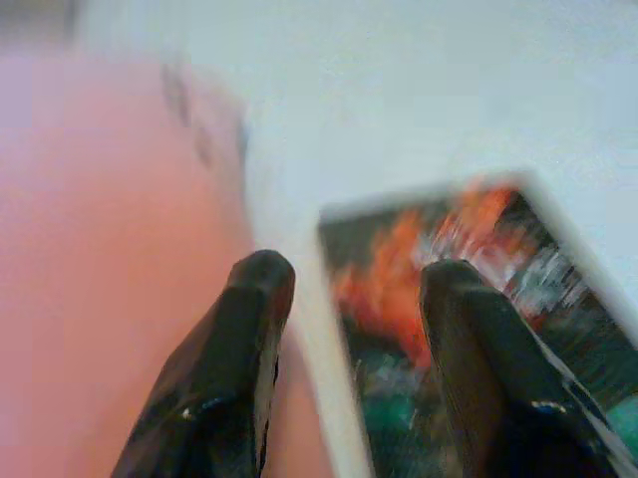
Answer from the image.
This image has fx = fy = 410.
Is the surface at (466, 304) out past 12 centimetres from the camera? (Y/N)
N
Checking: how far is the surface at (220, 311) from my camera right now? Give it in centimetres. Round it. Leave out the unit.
7
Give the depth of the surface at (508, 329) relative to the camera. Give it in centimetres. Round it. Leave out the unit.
7
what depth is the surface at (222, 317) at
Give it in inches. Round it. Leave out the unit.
3
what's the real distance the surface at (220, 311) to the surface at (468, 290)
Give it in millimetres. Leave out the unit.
47
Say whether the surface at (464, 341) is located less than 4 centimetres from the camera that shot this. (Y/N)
N
